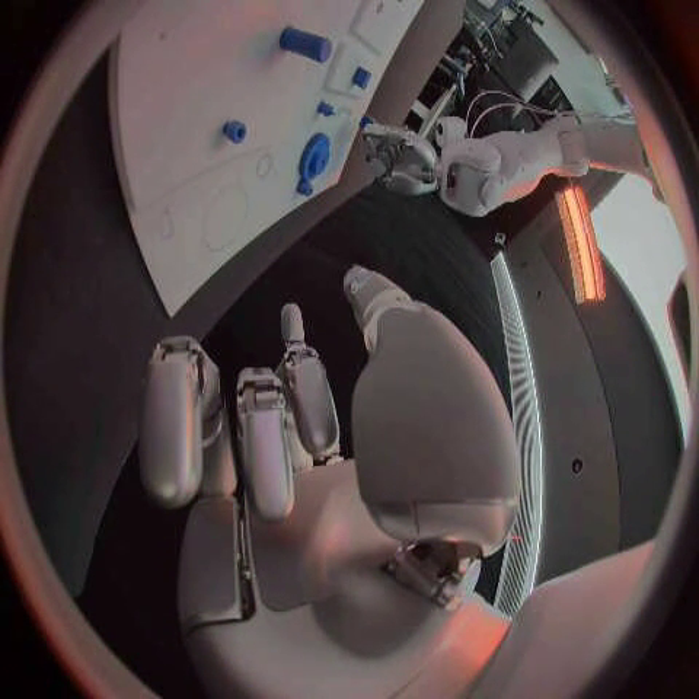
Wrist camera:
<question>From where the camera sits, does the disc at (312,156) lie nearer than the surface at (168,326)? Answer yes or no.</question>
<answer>No.</answer>
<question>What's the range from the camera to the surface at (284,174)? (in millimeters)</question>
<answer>211mm.</answer>
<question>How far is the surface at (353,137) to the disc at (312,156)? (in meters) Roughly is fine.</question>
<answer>0.16m.</answer>
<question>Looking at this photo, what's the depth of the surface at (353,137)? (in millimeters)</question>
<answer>300mm.</answer>
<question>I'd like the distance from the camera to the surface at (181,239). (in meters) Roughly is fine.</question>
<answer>0.13m.</answer>
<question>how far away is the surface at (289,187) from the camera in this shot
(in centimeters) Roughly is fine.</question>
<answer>24cm.</answer>
